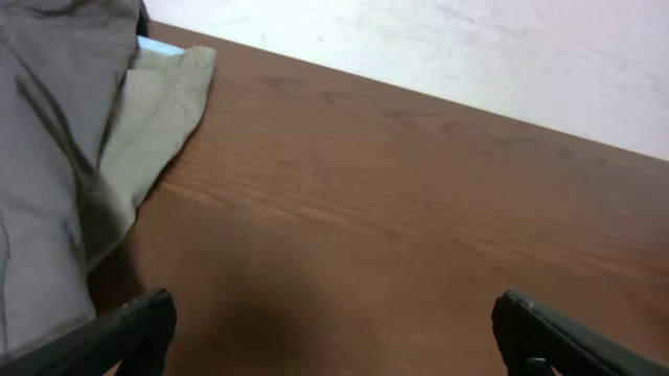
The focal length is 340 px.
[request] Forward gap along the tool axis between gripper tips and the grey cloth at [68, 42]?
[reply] 25.7 cm
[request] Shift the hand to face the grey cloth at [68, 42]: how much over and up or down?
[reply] 24.1 cm left, 5.7 cm up
